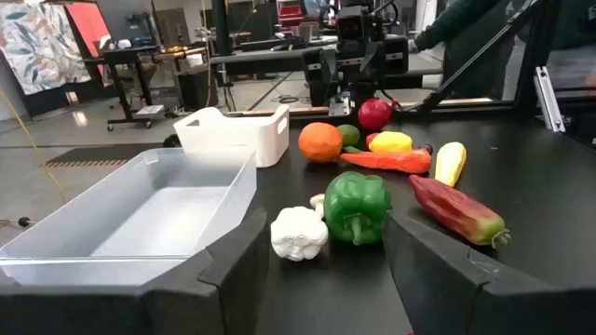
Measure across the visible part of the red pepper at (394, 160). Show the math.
Real size ≈ 13.7 cm
Edges: (345, 160), (431, 160)
Apparent size = 431 − 345 = 86 px
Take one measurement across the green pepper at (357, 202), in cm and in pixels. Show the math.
Real size ≈ 7.2 cm
Edges: (350, 241), (362, 175)
Apparent size = √((362 − 350)² + (241 − 175)²) = 67 px
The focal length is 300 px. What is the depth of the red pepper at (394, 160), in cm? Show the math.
Depth = focal length × real size ÷ apparent size = 300 × 13.7 ÷ 86 = 47.8 cm
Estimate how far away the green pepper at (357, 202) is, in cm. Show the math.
Depth = focal length × real size ÷ apparent size = 300 × 7.2 ÷ 67 = 32.2 cm
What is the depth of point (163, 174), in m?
0.492
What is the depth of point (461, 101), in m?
0.750
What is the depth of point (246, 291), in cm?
7.5
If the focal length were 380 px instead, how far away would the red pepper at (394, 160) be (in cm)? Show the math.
Depth = focal length × real size ÷ apparent size = 380 × 13.7 ÷ 86 = 60.5 cm
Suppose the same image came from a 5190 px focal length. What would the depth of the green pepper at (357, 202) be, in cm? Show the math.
Depth = focal length × real size ÷ apparent size = 5190 × 7.2 ÷ 67 = 557.7 cm
